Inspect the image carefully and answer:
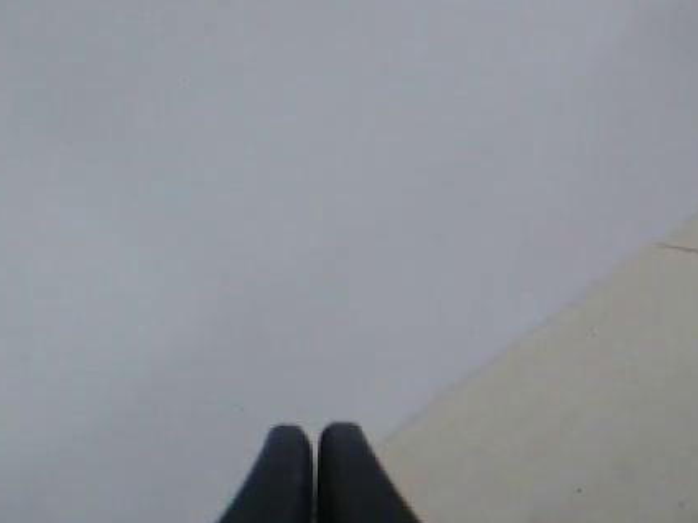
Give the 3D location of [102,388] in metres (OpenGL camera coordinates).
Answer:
(-0.199, -0.103, -0.653)

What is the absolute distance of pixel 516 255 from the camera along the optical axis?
2.320 ft

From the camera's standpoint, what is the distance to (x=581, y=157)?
2.296 feet

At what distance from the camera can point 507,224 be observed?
0.699m

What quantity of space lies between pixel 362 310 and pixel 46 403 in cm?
26.7

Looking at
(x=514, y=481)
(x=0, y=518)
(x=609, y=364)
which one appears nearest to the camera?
(x=514, y=481)

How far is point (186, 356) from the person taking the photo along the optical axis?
66.2 centimetres

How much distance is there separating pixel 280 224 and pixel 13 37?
0.240 meters

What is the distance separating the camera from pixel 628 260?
0.733 meters

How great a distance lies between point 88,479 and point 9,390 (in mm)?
99

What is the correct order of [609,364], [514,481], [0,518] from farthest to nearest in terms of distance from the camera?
[0,518] → [609,364] → [514,481]

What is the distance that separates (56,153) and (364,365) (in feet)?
0.998

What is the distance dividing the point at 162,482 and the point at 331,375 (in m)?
0.168

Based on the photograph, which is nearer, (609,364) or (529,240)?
(609,364)

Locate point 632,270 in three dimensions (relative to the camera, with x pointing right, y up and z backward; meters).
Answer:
(0.245, -0.008, -0.718)

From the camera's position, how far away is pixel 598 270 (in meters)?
0.728

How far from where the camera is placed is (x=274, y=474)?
9.9 cm

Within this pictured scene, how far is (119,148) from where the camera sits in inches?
24.17

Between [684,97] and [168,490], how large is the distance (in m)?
0.549

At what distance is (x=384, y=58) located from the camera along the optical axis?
64.4 cm

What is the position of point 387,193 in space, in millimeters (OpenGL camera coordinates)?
(32, 56, -669)

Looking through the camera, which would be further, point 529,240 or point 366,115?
point 529,240

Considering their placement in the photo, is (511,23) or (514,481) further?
(511,23)
